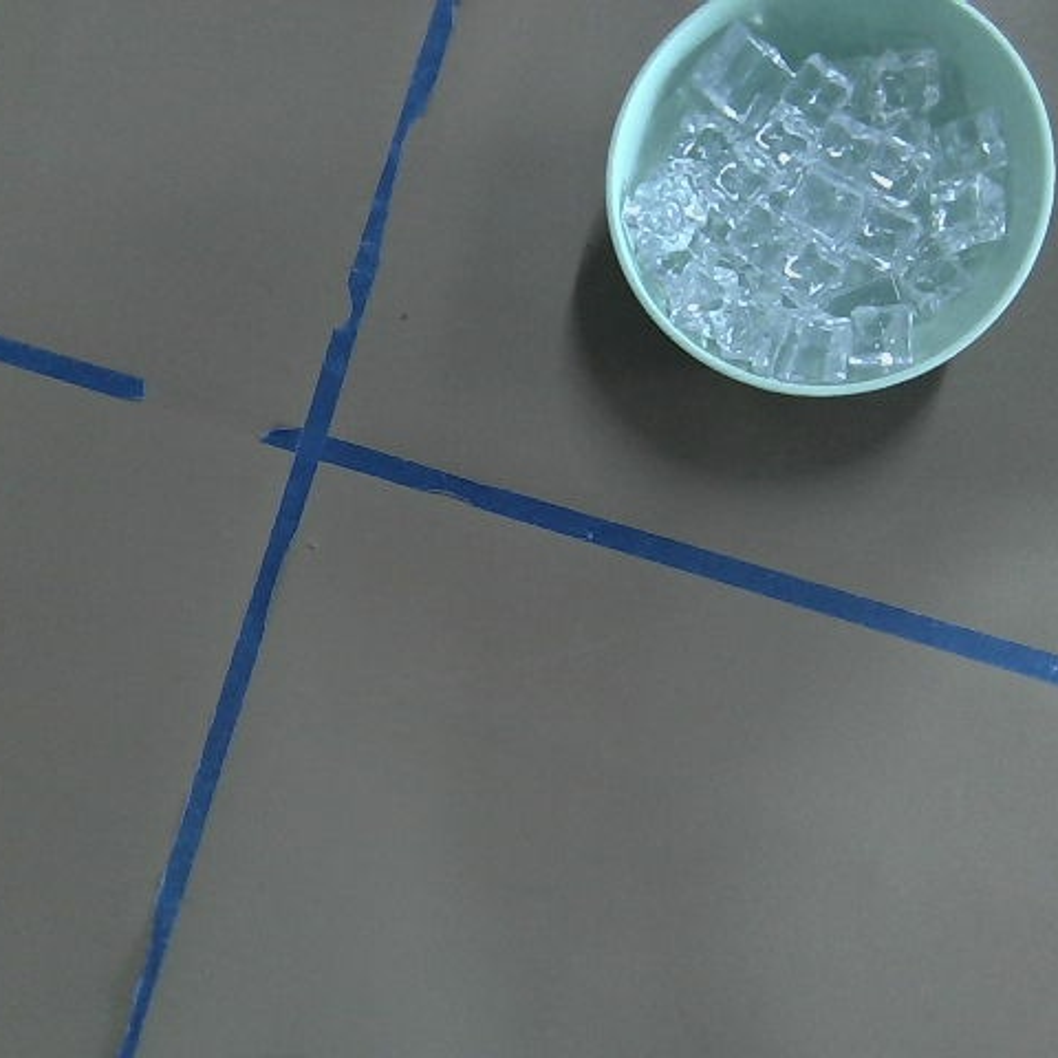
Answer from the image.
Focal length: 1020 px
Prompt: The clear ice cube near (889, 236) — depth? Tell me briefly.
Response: Looks like 34cm.

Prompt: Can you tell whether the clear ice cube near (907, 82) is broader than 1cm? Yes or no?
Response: Yes.

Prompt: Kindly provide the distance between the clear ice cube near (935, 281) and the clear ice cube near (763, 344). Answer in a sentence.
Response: That's roughly 6cm.

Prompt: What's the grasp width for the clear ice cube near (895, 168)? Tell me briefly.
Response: About 2cm, judging by the image.

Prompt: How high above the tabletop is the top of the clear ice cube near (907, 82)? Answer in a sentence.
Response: It reaches 4cm.

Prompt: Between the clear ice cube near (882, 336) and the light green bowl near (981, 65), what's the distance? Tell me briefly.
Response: Estimated: 9cm.

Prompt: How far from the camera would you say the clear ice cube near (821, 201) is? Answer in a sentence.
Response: The depth is 34cm.

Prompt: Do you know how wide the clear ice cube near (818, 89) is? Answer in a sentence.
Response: I'd put it at 2cm.

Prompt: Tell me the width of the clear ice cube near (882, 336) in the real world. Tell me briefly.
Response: Around 2cm, I'd say.

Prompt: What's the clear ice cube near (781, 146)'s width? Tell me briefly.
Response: Roughly 2cm.

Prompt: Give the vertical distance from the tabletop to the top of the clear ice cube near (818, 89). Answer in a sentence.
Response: Its top is 4cm up.

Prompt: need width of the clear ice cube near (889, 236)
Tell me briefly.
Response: Looks like 2cm.

